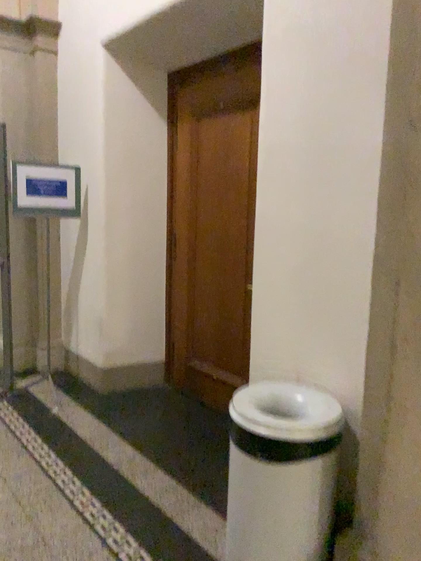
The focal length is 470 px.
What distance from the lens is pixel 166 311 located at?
3.88 meters

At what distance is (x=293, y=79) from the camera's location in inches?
81.6

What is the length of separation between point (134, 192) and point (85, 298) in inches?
38.6

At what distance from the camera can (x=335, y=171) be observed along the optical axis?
193 centimetres

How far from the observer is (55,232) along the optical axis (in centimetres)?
417

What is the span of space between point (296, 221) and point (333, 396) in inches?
31.1

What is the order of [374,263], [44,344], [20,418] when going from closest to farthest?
[374,263]
[20,418]
[44,344]

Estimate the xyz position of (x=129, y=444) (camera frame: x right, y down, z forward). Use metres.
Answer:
(-0.52, 1.11, 3.03)

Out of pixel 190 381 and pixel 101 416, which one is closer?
pixel 101 416

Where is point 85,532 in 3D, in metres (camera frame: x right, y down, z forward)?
(-0.58, 1.21, 2.19)

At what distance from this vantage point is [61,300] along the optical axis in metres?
4.24

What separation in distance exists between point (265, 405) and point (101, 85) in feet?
9.03

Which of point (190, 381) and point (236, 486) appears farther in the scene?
point (190, 381)

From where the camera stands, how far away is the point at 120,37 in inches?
126

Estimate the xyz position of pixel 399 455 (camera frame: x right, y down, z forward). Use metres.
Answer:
(0.57, 0.55, 1.40)

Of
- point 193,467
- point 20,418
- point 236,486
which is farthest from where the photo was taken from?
point 20,418

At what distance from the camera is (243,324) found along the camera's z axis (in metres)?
3.21

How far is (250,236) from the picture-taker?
3.12m

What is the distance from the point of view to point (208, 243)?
11.3ft

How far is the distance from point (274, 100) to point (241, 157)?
3.15ft

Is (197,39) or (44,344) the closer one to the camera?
(197,39)

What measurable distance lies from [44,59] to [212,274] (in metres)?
2.37

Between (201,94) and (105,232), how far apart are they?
4.15 ft
